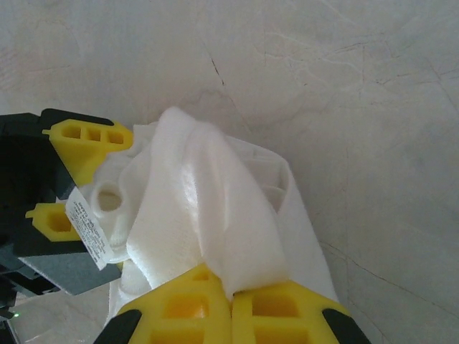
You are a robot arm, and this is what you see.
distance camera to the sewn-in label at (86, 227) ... 5 inches
